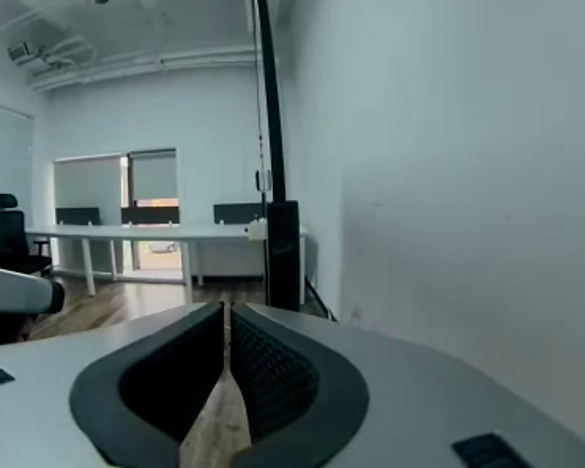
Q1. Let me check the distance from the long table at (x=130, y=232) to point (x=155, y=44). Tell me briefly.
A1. Around 2.53 m, point to point.

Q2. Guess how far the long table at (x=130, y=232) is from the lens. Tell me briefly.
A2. Approximately 2.24 m.

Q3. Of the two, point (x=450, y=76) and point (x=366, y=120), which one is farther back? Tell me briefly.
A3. That's point (x=366, y=120).

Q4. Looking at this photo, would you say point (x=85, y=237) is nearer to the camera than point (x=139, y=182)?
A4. Yes

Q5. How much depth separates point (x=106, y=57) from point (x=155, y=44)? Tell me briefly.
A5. About 0.29 m.

